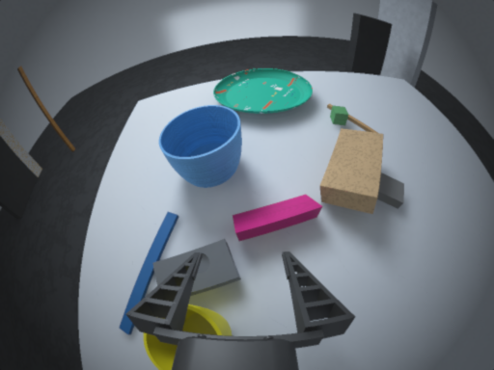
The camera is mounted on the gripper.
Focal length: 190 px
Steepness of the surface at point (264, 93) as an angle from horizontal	0 deg
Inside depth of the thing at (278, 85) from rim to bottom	2 cm
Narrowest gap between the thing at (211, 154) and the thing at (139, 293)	5 cm
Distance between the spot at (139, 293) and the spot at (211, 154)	21 cm
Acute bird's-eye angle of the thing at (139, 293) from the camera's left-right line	73 deg
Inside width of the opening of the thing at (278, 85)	24 cm
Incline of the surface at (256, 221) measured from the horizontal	38 deg
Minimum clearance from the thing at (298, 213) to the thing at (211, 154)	5 cm
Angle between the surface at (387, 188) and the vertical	89 deg
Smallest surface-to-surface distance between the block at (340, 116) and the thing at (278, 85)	5 cm
